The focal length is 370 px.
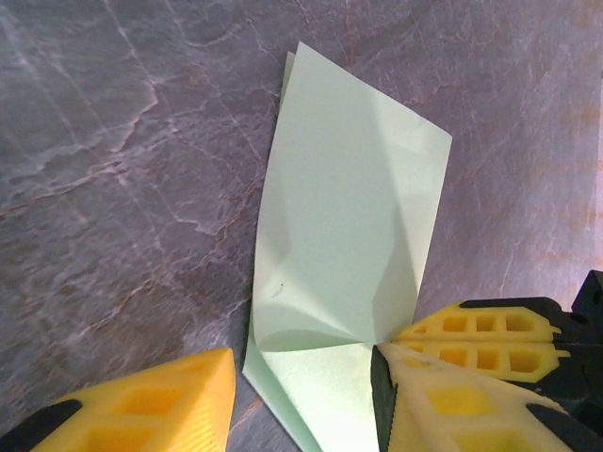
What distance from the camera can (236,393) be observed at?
0.115 metres

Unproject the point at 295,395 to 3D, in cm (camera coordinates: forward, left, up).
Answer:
(13.1, 0.1, -6.0)

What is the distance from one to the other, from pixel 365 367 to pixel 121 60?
0.141 meters

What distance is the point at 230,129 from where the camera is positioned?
0.346 ft

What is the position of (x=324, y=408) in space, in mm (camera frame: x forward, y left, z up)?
(143, -11, -70)

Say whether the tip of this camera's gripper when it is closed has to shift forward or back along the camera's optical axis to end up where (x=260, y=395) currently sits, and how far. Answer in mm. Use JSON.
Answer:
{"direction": "forward", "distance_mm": 27}

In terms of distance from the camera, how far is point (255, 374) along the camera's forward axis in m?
0.119

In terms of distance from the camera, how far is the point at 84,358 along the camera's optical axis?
84mm

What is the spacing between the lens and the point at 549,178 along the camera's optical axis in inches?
12.94

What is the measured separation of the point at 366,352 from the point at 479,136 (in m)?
0.148

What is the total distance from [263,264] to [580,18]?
0.426 meters

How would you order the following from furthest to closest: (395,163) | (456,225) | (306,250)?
(456,225), (395,163), (306,250)

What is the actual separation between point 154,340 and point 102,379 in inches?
0.55

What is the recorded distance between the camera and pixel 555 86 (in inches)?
12.51

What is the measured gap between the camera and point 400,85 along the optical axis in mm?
161

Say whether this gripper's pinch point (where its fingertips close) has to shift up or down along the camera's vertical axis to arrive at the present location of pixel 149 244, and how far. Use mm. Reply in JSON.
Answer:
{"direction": "up", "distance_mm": 30}

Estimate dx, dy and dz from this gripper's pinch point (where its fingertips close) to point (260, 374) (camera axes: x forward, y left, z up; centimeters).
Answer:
(2.7, 1.3, -1.3)

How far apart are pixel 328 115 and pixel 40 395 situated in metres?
0.114

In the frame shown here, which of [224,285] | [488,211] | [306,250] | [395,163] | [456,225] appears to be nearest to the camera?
[224,285]

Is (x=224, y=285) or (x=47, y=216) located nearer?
(x=47, y=216)

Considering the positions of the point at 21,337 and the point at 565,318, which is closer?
the point at 21,337

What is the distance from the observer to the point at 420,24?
0.168m

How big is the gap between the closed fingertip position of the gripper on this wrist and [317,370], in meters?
0.049

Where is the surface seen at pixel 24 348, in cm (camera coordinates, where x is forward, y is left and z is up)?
(7.7, 5.7, -2.5)

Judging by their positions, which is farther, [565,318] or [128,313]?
[565,318]

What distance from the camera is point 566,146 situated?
361mm

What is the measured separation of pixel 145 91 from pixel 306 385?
0.358ft
